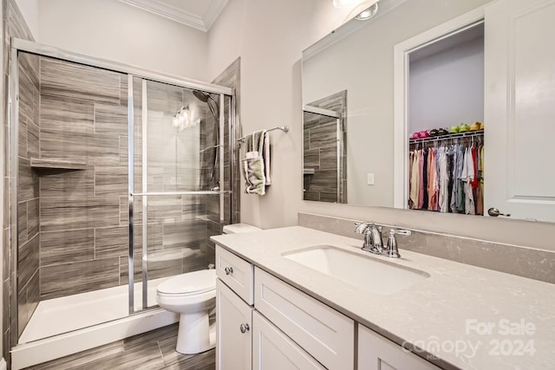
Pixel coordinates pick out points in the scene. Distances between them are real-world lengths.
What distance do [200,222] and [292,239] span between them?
1.32 meters

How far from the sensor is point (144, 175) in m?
2.01

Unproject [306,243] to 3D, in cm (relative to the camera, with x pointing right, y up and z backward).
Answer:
(13, -27, -117)

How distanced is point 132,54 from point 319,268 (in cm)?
285

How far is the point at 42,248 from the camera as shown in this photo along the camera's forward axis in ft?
7.24

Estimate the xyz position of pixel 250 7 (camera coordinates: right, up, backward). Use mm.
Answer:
(-232, 1510, -2150)

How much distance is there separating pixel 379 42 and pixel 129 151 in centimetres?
178

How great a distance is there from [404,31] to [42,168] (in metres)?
2.79

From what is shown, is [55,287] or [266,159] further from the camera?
[55,287]

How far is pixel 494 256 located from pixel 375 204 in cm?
47

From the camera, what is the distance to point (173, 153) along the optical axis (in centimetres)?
216

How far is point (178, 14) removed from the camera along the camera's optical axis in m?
2.82

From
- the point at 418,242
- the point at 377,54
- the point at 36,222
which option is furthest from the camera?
the point at 36,222

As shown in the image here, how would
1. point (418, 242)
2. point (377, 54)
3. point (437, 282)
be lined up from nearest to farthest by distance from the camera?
point (437, 282), point (418, 242), point (377, 54)

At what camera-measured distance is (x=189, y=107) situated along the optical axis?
222cm

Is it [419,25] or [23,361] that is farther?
[23,361]

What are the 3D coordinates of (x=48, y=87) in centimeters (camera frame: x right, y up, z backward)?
(-198, 84, -219)

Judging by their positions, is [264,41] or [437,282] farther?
[264,41]

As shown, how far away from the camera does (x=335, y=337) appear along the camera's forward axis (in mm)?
611

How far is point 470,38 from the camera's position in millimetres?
874

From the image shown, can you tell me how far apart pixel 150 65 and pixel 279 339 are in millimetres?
2975

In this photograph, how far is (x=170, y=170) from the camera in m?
2.14

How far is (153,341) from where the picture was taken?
1803mm
